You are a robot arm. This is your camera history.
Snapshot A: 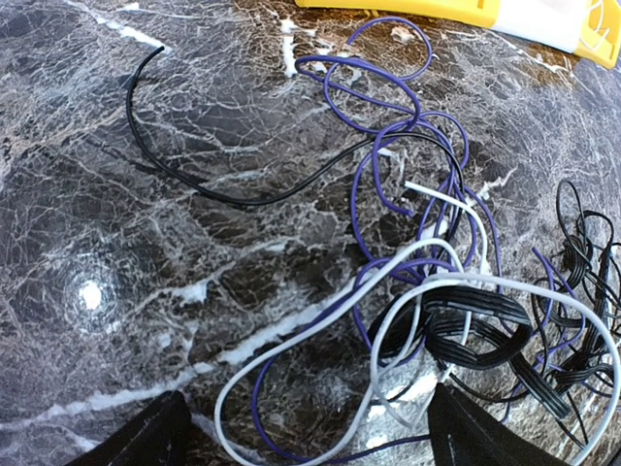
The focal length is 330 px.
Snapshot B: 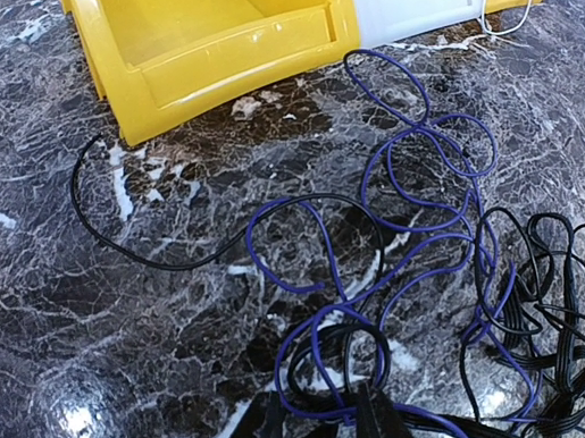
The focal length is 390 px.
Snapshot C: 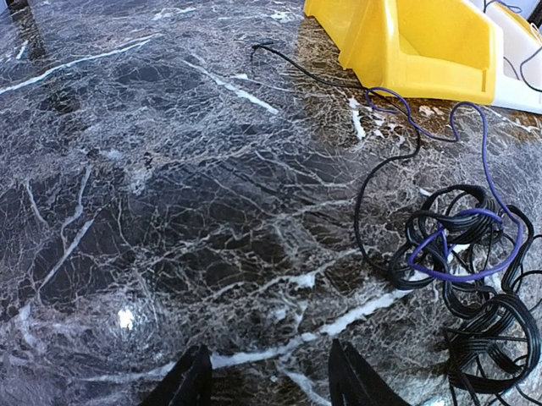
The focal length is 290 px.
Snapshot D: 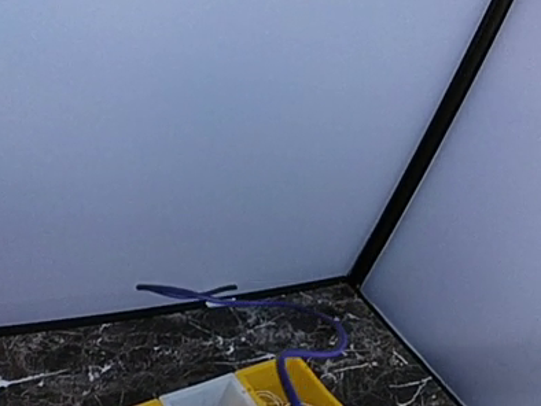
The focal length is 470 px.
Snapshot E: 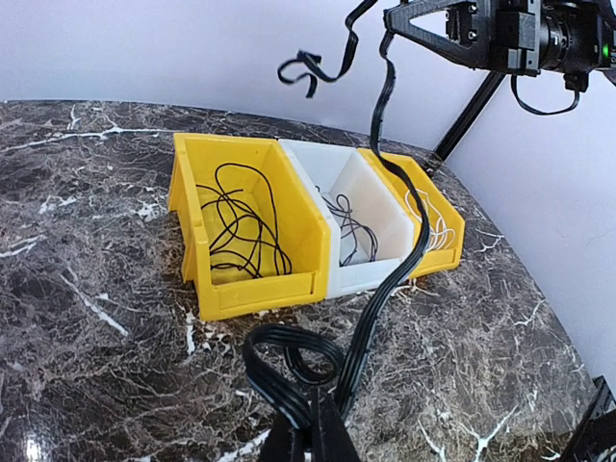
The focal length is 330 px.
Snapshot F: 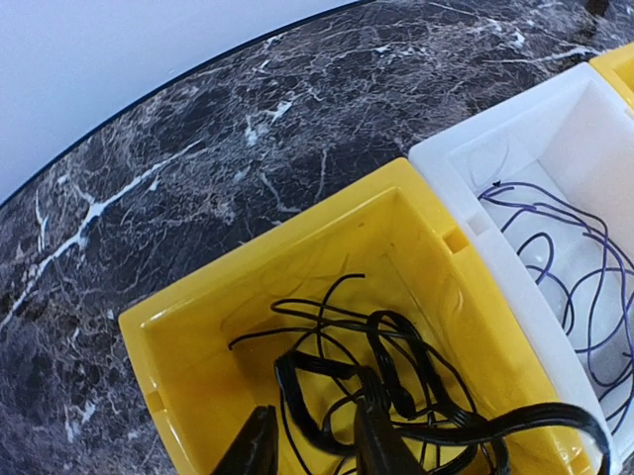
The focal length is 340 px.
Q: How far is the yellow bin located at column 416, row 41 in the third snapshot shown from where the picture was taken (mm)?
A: Looking through the camera, the yellow bin located at column 416, row 41 in the third snapshot shown is about 236 mm away.
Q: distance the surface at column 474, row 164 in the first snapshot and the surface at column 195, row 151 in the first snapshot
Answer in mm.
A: The segment joining the surface at column 474, row 164 in the first snapshot and the surface at column 195, row 151 in the first snapshot has a length of 130 mm.
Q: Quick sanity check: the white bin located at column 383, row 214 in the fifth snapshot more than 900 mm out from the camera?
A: no
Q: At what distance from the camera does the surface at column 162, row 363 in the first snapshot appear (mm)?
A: The distance between the lens and the surface at column 162, row 363 in the first snapshot is 98 mm.
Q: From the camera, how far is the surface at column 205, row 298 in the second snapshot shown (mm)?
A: The camera is separated from the surface at column 205, row 298 in the second snapshot shown by 144 mm.
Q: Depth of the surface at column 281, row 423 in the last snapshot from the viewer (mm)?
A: Looking through the camera, the surface at column 281, row 423 in the last snapshot is about 157 mm away.
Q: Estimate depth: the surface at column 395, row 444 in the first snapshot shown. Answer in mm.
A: The range from the camera to the surface at column 395, row 444 in the first snapshot shown is 111 mm.
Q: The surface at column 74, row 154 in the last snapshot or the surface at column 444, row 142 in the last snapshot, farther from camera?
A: Between the surface at column 74, row 154 in the last snapshot and the surface at column 444, row 142 in the last snapshot, the greater distance from the camera belongs to the surface at column 74, row 154 in the last snapshot.
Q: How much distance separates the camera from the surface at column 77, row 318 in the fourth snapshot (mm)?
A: From the look of it, the surface at column 77, row 318 in the fourth snapshot is 728 mm from the camera.
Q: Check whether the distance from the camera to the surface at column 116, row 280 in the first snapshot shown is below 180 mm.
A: yes
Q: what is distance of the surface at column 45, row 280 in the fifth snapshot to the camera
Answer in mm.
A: The surface at column 45, row 280 in the fifth snapshot sits 228 mm from the camera.
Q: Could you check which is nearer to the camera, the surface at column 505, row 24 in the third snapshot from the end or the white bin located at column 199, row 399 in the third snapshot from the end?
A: When the surface at column 505, row 24 in the third snapshot from the end and the white bin located at column 199, row 399 in the third snapshot from the end are compared by distance to the camera, the closer is the white bin located at column 199, row 399 in the third snapshot from the end.
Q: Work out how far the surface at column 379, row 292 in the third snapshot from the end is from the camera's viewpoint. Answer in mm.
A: The surface at column 379, row 292 in the third snapshot from the end is at a depth of 1084 mm.
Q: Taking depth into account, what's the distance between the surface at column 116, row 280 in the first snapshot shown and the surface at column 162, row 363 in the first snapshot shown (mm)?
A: The surface at column 116, row 280 in the first snapshot shown and the surface at column 162, row 363 in the first snapshot shown sit about 32 mm from each other.
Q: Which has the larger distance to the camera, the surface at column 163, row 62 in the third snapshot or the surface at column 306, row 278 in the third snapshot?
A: In terms of distance to the camera, between the surface at column 163, row 62 in the third snapshot and the surface at column 306, row 278 in the third snapshot the larger belongs to the surface at column 163, row 62 in the third snapshot.
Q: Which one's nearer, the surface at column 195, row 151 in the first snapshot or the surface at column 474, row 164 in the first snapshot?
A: Out of the surface at column 195, row 151 in the first snapshot and the surface at column 474, row 164 in the first snapshot, closest to the camera is the surface at column 195, row 151 in the first snapshot.
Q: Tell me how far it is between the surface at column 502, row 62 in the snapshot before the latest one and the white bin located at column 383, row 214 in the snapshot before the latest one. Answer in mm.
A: Measured point to point, the surface at column 502, row 62 in the snapshot before the latest one and the white bin located at column 383, row 214 in the snapshot before the latest one are 231 mm apart.
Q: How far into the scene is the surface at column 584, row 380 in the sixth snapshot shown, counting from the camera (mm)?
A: The surface at column 584, row 380 in the sixth snapshot shown is at a depth of 76 mm.
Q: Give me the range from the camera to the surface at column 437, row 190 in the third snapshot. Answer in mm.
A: Looking through the camera, the surface at column 437, row 190 in the third snapshot is about 160 mm away.
